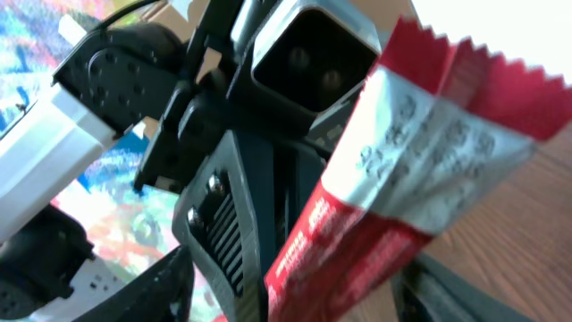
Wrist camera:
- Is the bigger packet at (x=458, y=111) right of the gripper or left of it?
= right
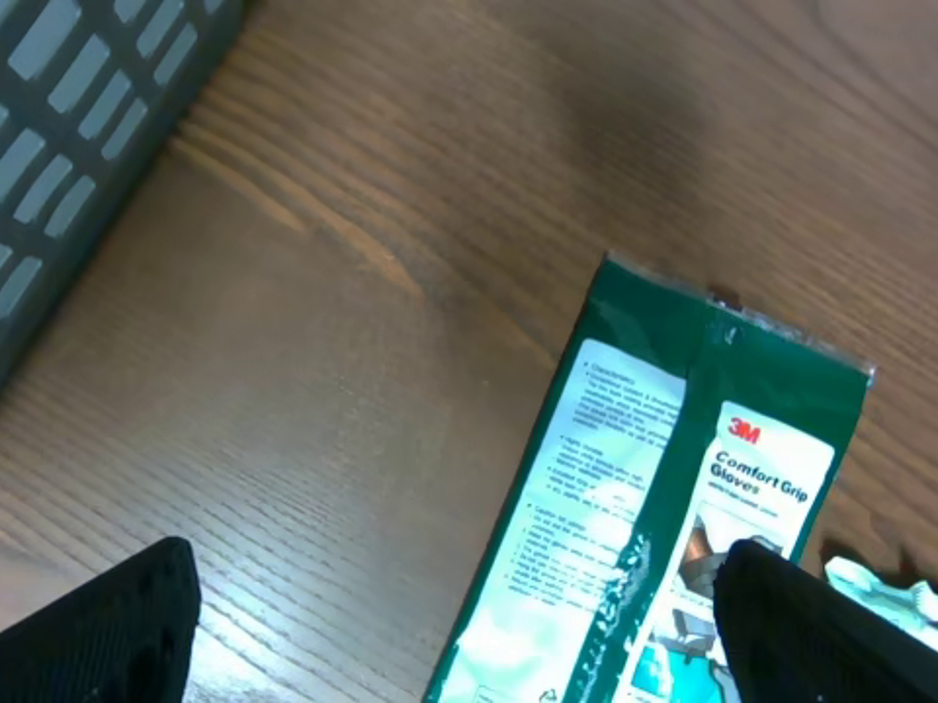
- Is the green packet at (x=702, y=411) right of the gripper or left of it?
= right
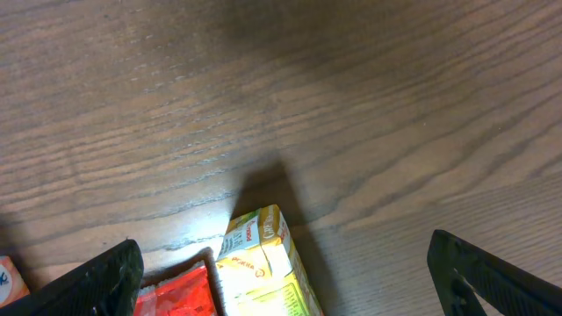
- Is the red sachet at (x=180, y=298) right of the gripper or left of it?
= left
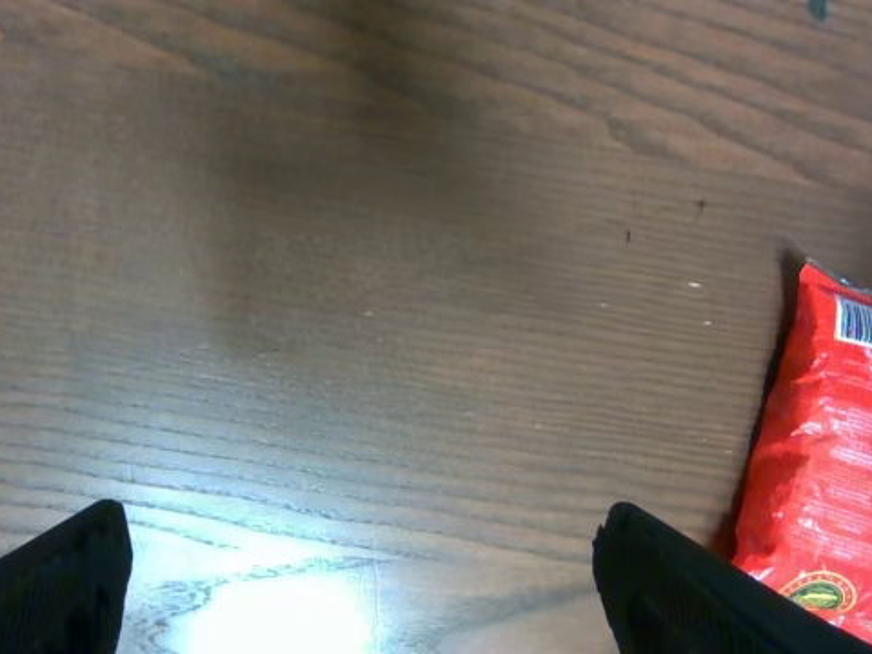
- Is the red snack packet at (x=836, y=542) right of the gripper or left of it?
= right
